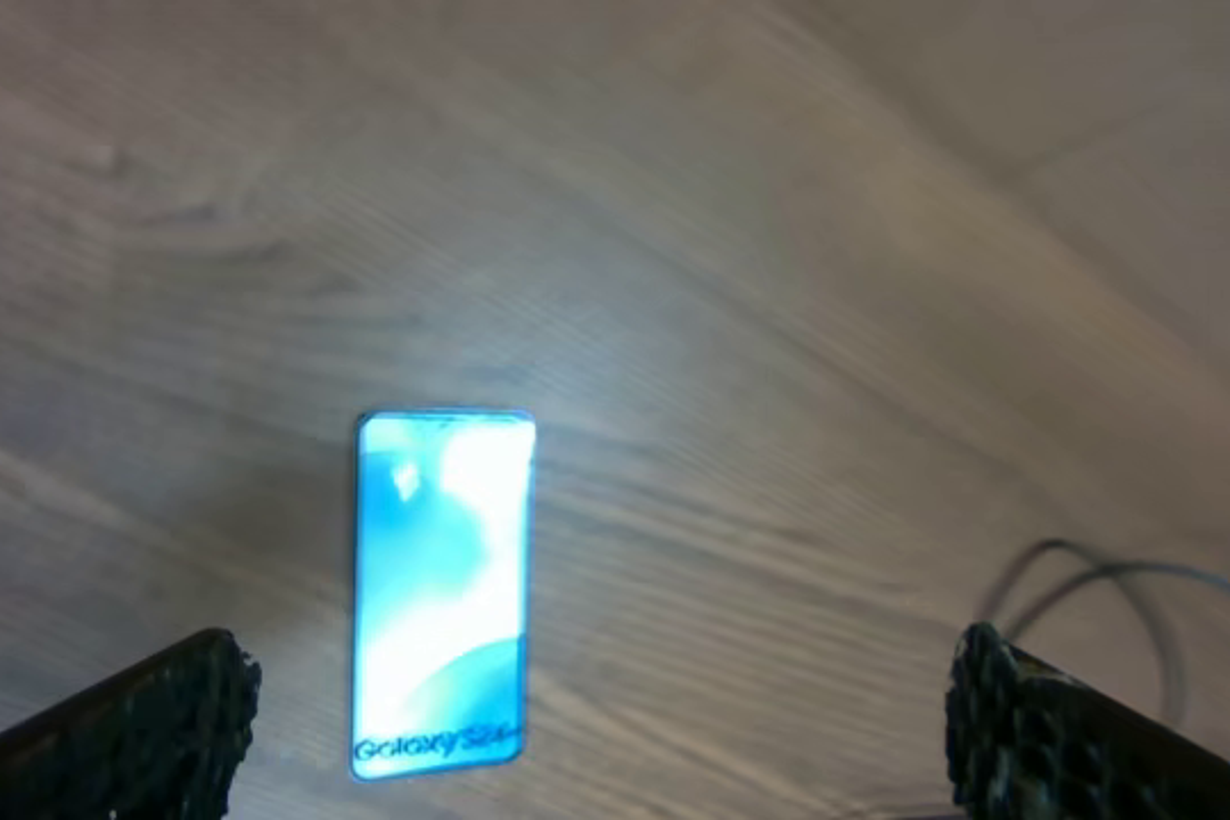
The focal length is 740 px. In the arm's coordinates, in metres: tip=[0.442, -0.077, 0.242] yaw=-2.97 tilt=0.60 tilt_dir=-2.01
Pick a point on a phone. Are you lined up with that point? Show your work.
Phone: at (443, 458)
Where the gripper would land if it went straight down: (399, 500)
Gap right in the image ≈ 0.018 m
Gap up in the image ≈ 0.018 m
Image right, in the arm's axes = (cos(yaw), sin(yaw)) = (cos(-2.97), sin(-2.97)) = (-0.985, -0.171)
Image up, in the arm's axes = (-sin(yaw), cos(yaw)) = (0.171, -0.985)
Move = gap right · image right + gap up · image up = 0.018 · (-0.985, -0.171) + 0.018 · (0.171, -0.985) = (-0.015, -0.021) m
Goal = tip + move = (0.442, -0.077) + (-0.015, -0.021) = (0.427, -0.098) m
Distance to move = √((-0.015)² + (-0.021)²) = 0.026 m
Lined up (within 0.02 m)? 0.026 ≥ 0.02, so no
